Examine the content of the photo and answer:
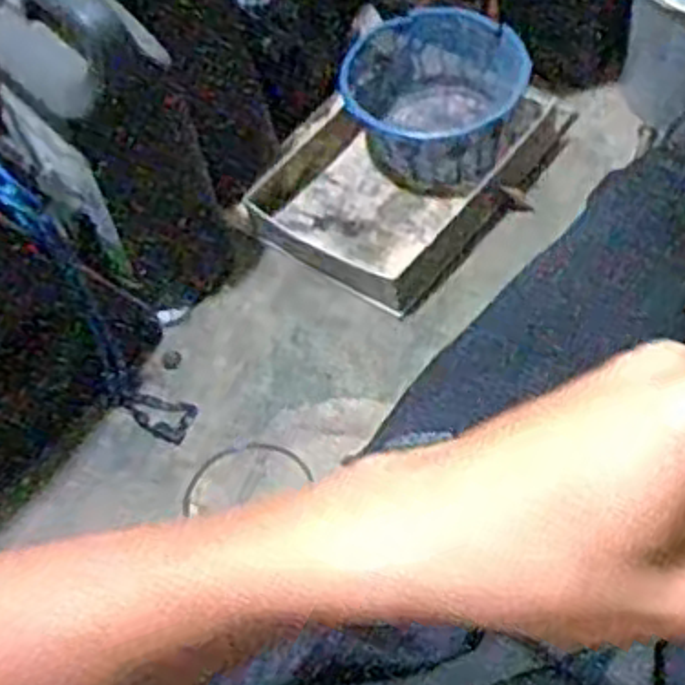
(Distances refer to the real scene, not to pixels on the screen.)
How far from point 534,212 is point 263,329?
30.5cm

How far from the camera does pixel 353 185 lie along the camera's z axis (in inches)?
43.08

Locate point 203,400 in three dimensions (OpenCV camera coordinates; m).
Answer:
(-0.127, 0.055, 0.962)

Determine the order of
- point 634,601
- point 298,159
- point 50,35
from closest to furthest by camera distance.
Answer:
1. point 634,601
2. point 50,35
3. point 298,159

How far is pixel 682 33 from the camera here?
3.526 ft

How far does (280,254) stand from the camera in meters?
1.052

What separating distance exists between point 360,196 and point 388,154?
0.054 m

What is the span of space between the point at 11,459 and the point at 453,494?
0.737 meters

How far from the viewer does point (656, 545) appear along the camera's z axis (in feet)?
0.784

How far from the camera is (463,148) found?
40.92 inches

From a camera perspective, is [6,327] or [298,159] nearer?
[6,327]

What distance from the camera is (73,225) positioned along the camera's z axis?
930mm

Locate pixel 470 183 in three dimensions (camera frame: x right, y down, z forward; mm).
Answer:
(135, -167, 1050)

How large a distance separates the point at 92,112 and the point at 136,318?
208 mm

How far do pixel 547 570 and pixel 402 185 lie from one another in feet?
2.856

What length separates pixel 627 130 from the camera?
1.101 meters

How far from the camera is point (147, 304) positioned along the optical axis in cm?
98.7

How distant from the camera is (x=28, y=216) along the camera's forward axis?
879 mm

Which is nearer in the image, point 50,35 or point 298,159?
point 50,35

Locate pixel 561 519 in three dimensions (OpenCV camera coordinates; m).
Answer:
(0.054, 0.044, 0.245)

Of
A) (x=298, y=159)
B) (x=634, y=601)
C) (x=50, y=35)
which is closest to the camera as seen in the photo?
(x=634, y=601)

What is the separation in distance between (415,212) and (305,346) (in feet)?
0.629

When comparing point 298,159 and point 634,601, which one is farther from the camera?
point 298,159
